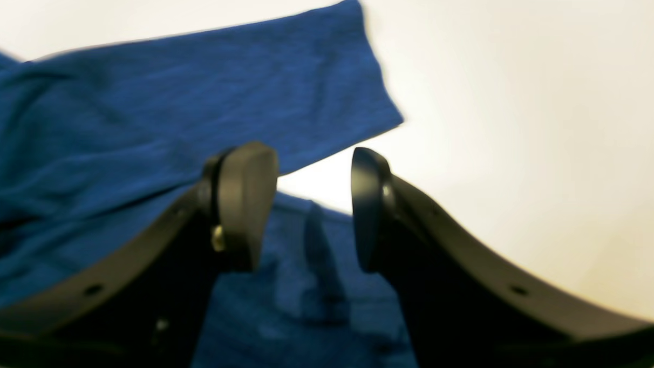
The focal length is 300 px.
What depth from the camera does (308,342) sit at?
7.35 inches

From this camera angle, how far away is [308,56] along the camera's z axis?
0.205m

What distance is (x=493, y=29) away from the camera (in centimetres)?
22.6

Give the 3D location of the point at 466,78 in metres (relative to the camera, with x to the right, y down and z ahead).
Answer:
(0.103, -0.078, 0.221)

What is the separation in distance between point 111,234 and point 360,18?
218 millimetres

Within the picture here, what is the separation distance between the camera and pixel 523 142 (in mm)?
225

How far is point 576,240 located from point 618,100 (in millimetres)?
119

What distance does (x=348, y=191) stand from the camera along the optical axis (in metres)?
0.204

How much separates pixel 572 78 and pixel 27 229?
1.287 feet

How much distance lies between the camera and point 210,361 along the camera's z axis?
0.593ft

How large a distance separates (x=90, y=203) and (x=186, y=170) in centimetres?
5.9

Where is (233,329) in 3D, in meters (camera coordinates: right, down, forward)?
(-0.058, 0.091, 0.182)

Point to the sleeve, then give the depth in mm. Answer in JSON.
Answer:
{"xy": [203, 88], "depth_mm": 194}

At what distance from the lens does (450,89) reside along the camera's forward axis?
0.718 ft

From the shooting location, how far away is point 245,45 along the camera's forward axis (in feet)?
0.652
